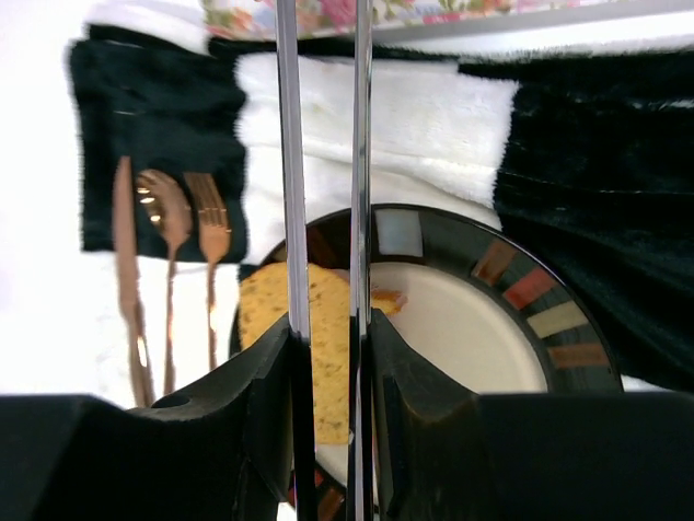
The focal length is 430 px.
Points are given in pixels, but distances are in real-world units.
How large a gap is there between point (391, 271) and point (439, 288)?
0.091 ft

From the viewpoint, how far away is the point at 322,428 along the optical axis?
24.9cm

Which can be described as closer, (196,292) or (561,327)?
(561,327)

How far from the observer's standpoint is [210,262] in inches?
11.61

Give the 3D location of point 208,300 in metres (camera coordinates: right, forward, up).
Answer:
(-0.096, 0.300, -0.028)

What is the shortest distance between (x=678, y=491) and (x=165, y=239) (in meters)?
0.313

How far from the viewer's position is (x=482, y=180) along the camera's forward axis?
208 mm

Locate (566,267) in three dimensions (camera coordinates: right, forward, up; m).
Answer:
(0.108, 0.211, -0.004)

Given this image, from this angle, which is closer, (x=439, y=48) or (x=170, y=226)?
(x=439, y=48)

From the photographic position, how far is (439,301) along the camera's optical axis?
0.234 metres

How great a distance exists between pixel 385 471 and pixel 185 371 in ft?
0.918

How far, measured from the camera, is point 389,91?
0.218 m

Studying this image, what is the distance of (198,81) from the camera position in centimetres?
26.6

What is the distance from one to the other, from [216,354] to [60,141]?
21.0 cm

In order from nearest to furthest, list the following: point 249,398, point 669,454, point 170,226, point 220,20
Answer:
point 669,454
point 249,398
point 220,20
point 170,226

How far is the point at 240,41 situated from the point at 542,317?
0.226 m

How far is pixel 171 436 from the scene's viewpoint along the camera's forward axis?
43mm

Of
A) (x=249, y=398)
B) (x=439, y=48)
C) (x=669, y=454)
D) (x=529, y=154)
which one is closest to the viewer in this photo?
(x=669, y=454)

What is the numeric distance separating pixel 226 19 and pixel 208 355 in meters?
0.222

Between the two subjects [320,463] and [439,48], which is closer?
[439,48]

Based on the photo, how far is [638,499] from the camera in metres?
0.028

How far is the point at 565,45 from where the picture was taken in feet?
0.672

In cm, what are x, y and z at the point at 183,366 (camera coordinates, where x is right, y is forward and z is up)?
(-12.2, 32.1, -7.9)
